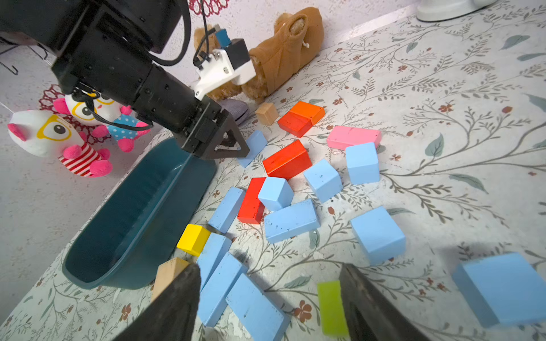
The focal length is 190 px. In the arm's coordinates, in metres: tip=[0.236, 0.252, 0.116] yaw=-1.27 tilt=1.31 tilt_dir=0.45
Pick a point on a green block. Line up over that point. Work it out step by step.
Green block: at (332, 314)
Going straight down, the gripper lands at: (319, 309)
Offset right in the image ~ 0.010 m
Offset up in the image ~ -0.003 m
Image right, in the arm's axes = (cos(yaw), sin(yaw)) = (cos(-1.27), sin(-1.27)) = (0.296, -0.955)
Image up, in the arm's axes = (-sin(yaw), cos(yaw)) = (0.955, 0.296)
Move = offset right * image right + offset up * image up = 0.010 * (0.296, -0.955) + (-0.003) * (0.955, 0.296) = (0.000, -0.010) m
New position = tip + move = (0.236, 0.252) + (0.000, -0.010) = (0.236, 0.242) m
Distance to move = sqrt(0.000**2 + (-0.010)**2) = 0.010 m
Lined up already (within 0.02 m)? 0.010 < 0.02, so yes
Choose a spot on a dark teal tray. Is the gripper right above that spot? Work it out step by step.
Dark teal tray: at (154, 220)
Going straight down, the gripper lands at: (319, 309)
Offset right in the image ~ -0.196 m
Offset up in the image ~ 0.102 m
Image right, in the arm's axes = (cos(yaw), sin(yaw)) = (cos(-1.27), sin(-1.27)) = (0.296, -0.955)
Image up, in the arm's axes = (-sin(yaw), cos(yaw)) = (0.955, 0.296)
Move = offset right * image right + offset up * image up = -0.196 * (0.296, -0.955) + 0.102 * (0.955, 0.296) = (0.039, 0.217) m
New position = tip + move = (0.236, 0.252) + (0.039, 0.217) = (0.275, 0.469) m
Distance to move = sqrt(0.039**2 + 0.217**2) = 0.220 m
Lined up (within 0.02 m)? 0.220 >= 0.02, so no
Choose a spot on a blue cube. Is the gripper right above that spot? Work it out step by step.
Blue cube: at (492, 278)
Going straight down, the gripper lands at: (319, 309)
Offset right in the image ~ 0.106 m
Offset up in the image ~ 0.006 m
Image right, in the arm's axes = (cos(yaw), sin(yaw)) = (cos(-1.27), sin(-1.27)) = (0.296, -0.955)
Image up, in the arm's axes = (-sin(yaw), cos(yaw)) = (0.955, 0.296)
Move = offset right * image right + offset up * image up = 0.106 * (0.296, -0.955) + 0.006 * (0.955, 0.296) = (0.037, -0.099) m
New position = tip + move = (0.236, 0.252) + (0.037, -0.099) = (0.273, 0.153) m
Distance to move = sqrt(0.037**2 + (-0.099)**2) = 0.106 m
Lined up (within 0.02 m)? 0.106 >= 0.02, so no
